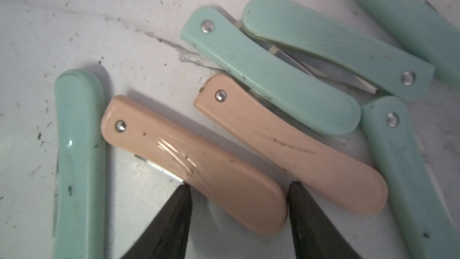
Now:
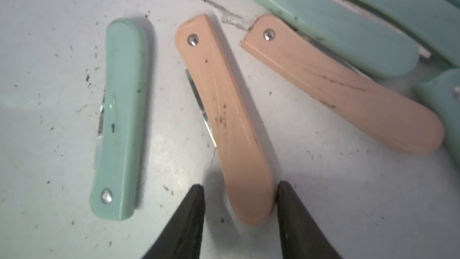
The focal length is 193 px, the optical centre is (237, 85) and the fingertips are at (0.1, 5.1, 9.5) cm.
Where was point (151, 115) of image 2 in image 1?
[114, 166]
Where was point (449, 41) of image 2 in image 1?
[388, 76]
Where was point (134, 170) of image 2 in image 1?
[99, 231]
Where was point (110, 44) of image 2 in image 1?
[60, 99]
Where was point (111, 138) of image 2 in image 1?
[69, 202]
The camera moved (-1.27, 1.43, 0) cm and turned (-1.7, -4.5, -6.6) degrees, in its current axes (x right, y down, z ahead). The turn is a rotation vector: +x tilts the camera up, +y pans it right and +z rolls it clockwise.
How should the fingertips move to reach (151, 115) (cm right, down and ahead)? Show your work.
In image 1: (114, 166)
Lens distortion: small, but non-square pixels can throw off triangulation
Depth by eye ≈ 10.6 cm
Right of the camera = (x − centre x) × depth / focal length = (151 − 237) × 10.6 / 193 = -4.7 cm
Down from the camera = (y − centre y) × depth / focal length = (115 − 85) × 10.6 / 193 = 1.6 cm
Offset = (right, down, depth) − fingertips = (-4.7, 1.6, 10.6) − (0.1, 5.1, 9.5) = (-4.8, -3.5, 1.1) cm
Between the fingers? no
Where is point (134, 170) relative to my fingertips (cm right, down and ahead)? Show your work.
In image 1: (99, 231)
Lens distortion: small, but non-square pixels can throw off triangulation
Depth by eye ≈ 9.8 cm
Right of the camera ≈ -5.2 cm
Down from the camera ≈ 4.0 cm
Offset = (right, down, depth) − fingertips = (-5.2, 4.0, 9.8) − (0.1, 5.1, 9.5) = (-5.3, -1.1, 0.3) cm
Between the fingers? no
